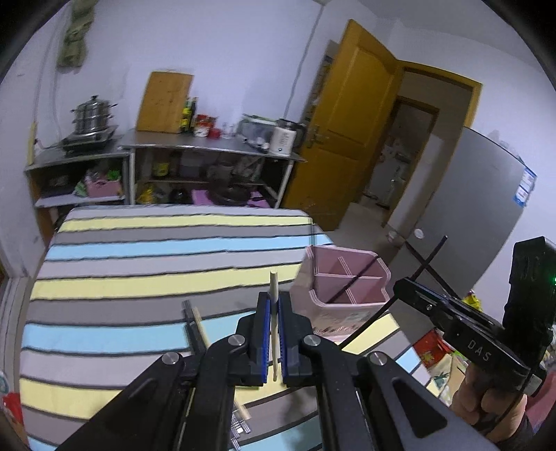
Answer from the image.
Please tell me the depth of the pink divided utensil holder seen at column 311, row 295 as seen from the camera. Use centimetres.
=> The depth is 28.4 cm.
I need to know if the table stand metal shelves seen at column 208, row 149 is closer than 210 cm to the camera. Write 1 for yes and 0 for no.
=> 1
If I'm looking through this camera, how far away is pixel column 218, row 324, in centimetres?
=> Roughly 31.7 cm.
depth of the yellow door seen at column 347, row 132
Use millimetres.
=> Approximately 1490 mm.
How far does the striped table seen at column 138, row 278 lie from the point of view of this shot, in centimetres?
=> Roughly 32.9 cm.
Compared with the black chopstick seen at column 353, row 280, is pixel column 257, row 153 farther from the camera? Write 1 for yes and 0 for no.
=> 1
